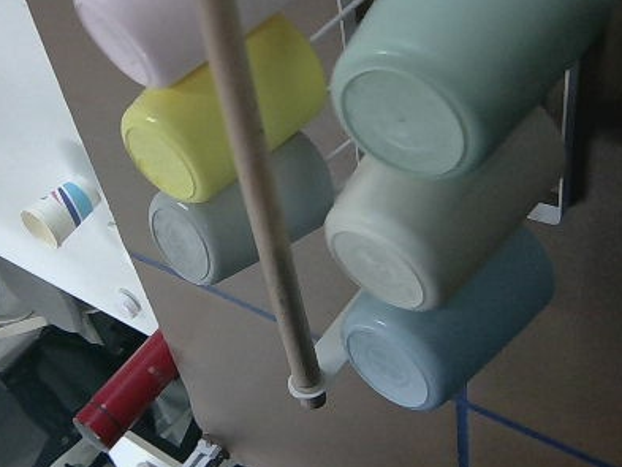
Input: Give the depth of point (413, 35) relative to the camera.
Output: 226 millimetres.
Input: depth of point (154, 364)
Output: 983 millimetres.
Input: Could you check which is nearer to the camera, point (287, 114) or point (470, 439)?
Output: Point (287, 114).
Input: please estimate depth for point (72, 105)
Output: 688 millimetres.
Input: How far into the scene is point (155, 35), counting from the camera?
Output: 287 millimetres.
